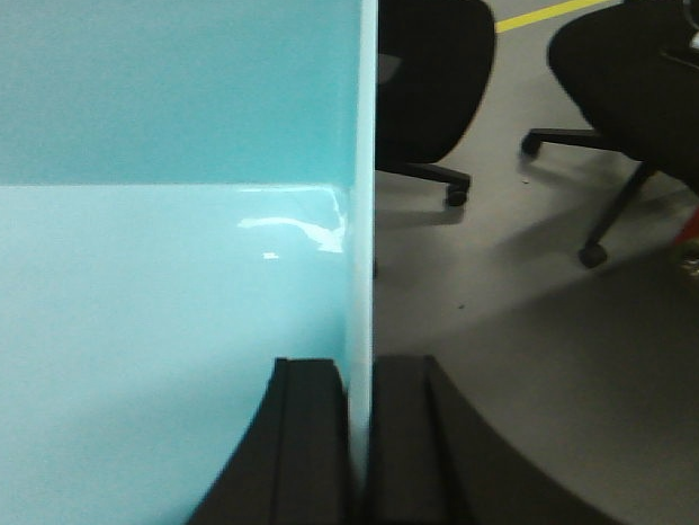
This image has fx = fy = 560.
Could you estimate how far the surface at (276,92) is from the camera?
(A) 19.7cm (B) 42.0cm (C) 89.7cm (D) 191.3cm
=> (A) 19.7cm
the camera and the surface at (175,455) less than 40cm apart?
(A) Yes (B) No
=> (A) Yes
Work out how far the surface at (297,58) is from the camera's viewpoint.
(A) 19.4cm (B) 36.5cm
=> (A) 19.4cm
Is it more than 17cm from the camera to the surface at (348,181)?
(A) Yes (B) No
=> (A) Yes
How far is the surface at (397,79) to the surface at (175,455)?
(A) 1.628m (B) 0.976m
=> (B) 0.976m
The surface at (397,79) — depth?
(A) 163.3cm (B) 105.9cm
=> (B) 105.9cm
